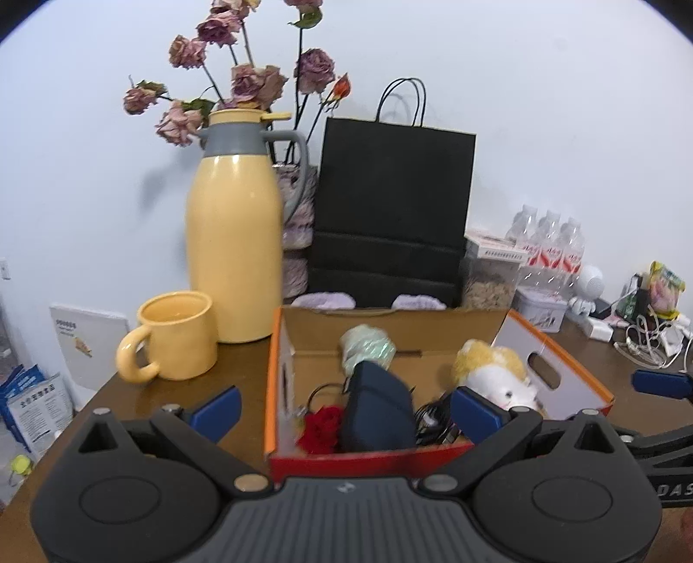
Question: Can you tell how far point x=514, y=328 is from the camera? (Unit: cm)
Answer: 41.4 cm.

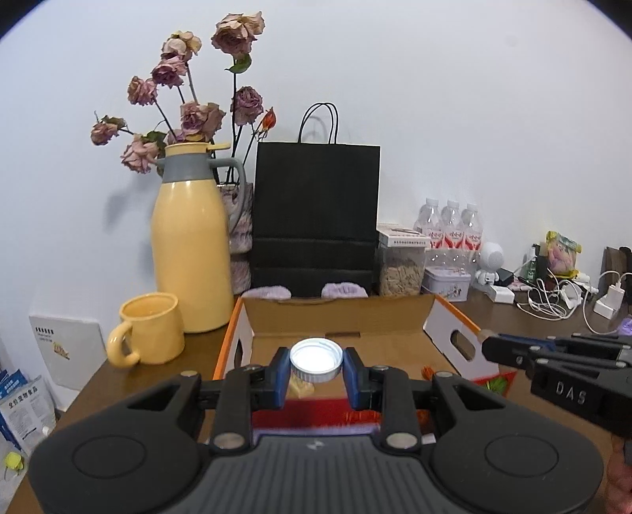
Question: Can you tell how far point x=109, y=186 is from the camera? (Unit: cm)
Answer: 62.3 cm.

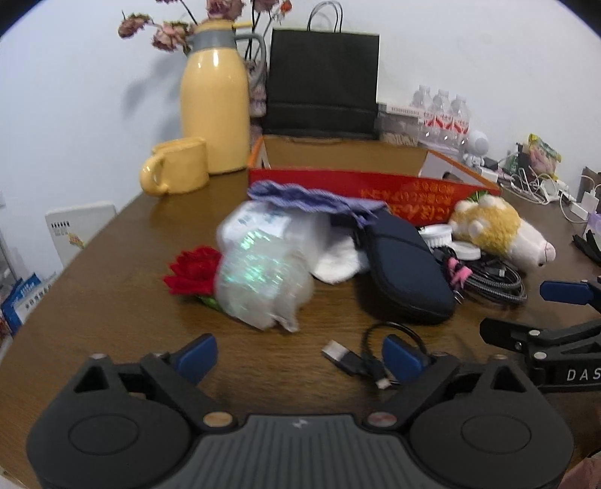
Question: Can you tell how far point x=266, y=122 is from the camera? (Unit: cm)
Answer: 59.3 cm.

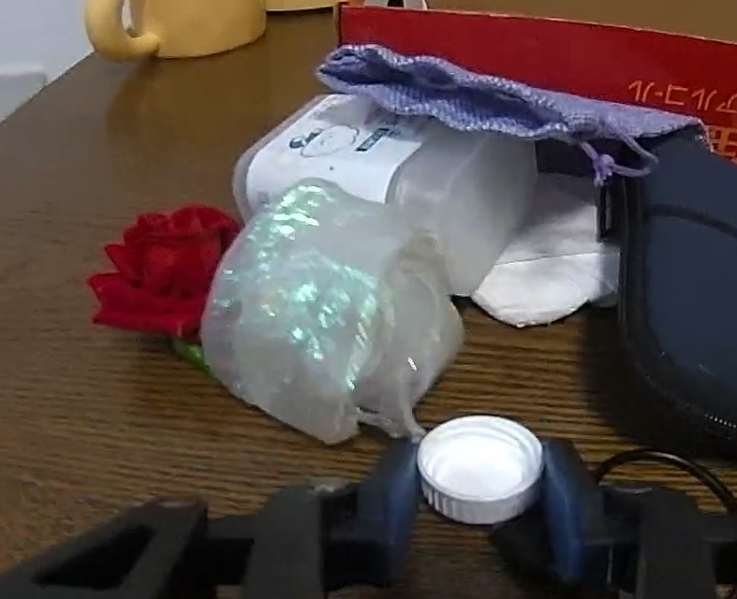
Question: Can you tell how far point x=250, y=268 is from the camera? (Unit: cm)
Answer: 16.3 cm.

